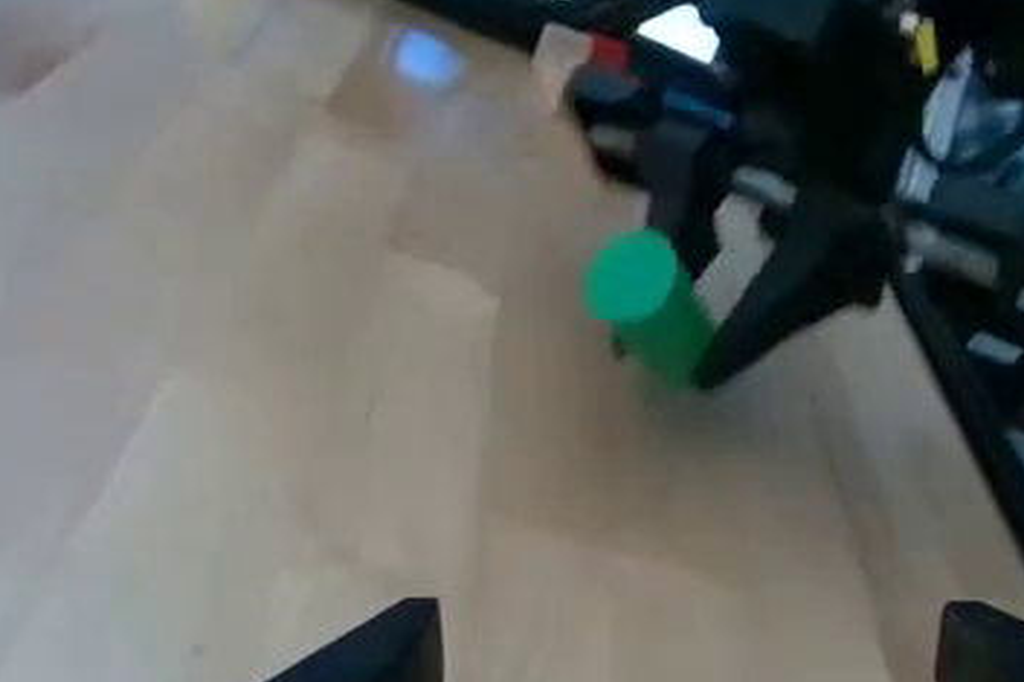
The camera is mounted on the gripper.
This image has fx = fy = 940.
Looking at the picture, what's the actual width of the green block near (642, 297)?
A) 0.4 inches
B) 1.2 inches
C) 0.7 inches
B
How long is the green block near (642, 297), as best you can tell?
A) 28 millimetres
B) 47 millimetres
B
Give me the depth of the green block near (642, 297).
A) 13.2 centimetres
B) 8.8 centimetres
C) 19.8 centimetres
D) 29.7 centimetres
D
